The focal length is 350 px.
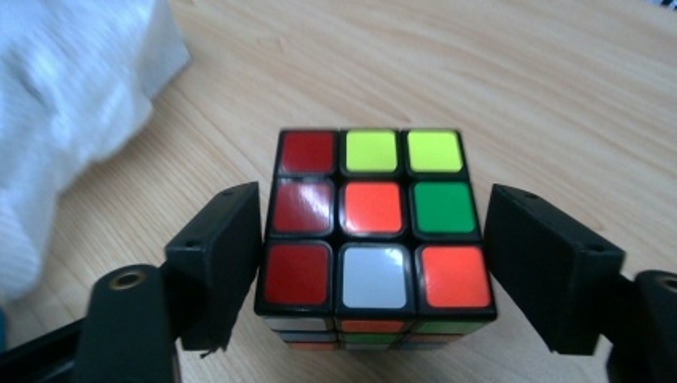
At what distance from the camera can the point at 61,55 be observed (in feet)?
0.453

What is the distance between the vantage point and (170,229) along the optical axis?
0.150 m

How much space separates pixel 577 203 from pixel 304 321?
0.458ft

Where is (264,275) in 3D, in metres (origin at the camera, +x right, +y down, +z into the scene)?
(-0.016, 0.018, 0.077)

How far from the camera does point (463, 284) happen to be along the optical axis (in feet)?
0.241

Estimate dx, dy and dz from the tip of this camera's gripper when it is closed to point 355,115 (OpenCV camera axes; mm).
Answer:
(1, -49, 69)

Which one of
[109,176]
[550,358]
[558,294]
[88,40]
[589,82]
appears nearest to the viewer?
[558,294]

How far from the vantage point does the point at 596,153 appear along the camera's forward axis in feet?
0.546

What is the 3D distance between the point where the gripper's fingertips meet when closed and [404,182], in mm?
28

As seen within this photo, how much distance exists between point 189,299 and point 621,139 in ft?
0.672

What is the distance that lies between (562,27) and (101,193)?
0.278m

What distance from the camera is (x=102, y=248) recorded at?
0.479ft

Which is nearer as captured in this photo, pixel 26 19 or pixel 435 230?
pixel 435 230

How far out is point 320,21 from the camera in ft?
0.735

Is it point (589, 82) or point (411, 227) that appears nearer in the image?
point (411, 227)

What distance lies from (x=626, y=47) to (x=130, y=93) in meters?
0.275

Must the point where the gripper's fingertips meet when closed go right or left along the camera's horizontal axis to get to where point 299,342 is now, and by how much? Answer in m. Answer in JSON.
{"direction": "left", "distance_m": 0.020}

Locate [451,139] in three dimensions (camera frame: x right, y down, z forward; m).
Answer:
(0.031, -0.014, 0.093)

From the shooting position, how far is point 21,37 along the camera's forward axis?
0.435 ft

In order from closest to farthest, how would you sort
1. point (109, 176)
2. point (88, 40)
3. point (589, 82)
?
point (88, 40)
point (109, 176)
point (589, 82)

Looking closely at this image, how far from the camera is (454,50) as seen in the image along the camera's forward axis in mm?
207

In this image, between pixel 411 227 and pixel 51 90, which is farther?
pixel 51 90

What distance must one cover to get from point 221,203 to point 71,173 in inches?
4.43

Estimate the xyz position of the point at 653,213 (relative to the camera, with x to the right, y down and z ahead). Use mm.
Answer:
(138, 9, 150)

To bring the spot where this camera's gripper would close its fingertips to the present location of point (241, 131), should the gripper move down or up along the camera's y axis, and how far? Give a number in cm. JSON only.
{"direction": "up", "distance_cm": 3.9}

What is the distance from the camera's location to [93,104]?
5.76 inches

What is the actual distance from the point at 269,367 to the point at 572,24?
0.260m
